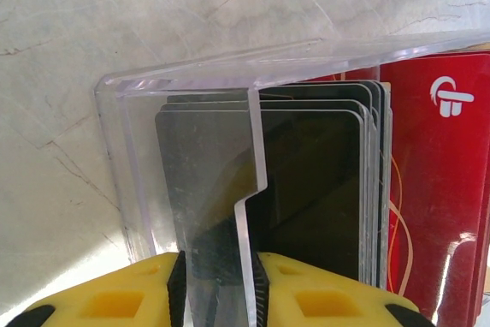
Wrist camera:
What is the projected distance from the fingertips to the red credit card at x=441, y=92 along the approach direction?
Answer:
roughly 0.8 inches
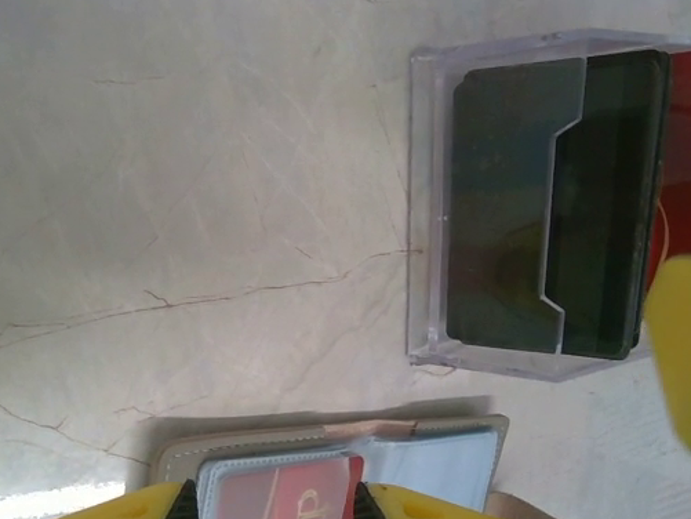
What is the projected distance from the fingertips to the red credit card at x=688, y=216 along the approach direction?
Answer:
roughly 4.1 inches
